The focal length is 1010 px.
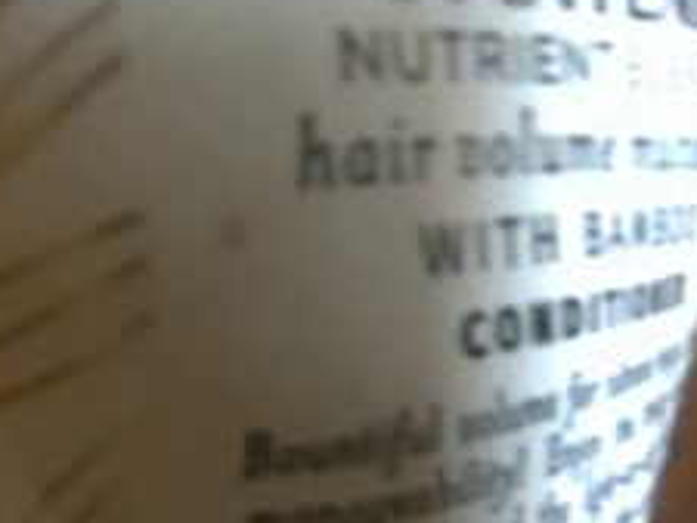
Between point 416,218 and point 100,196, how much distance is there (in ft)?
0.056

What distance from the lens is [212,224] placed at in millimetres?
54

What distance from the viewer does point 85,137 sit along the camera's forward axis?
5.3 centimetres

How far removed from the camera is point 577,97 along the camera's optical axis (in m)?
0.059

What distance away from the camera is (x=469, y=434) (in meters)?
0.058

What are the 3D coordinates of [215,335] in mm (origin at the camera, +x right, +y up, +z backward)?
(-7, -4, -55)

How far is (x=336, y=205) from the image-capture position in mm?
54

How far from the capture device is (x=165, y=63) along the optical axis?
52mm

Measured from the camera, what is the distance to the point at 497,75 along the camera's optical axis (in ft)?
0.185

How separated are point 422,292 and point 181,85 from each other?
0.017m

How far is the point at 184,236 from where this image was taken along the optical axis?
0.054m

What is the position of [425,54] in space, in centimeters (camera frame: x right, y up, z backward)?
(0.4, 1.1, -5.5)

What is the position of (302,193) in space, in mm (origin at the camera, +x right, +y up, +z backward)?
(-3, 3, -54)

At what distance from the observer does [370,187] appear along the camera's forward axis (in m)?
0.055
